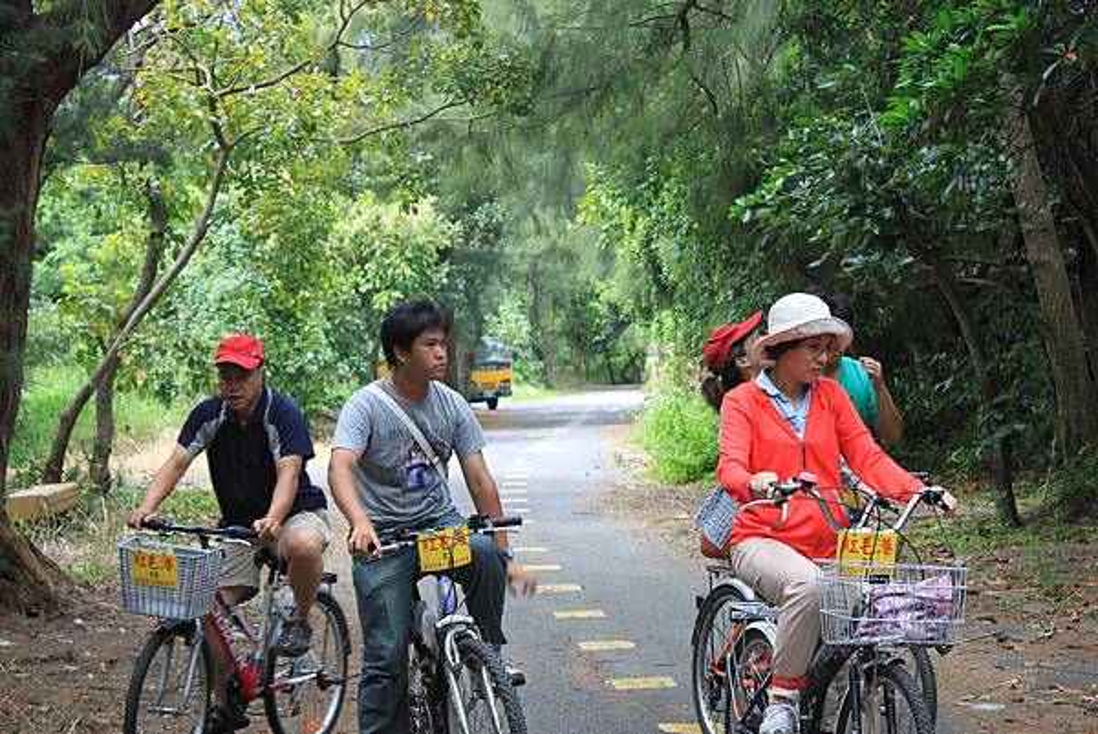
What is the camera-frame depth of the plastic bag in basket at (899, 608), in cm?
418.4
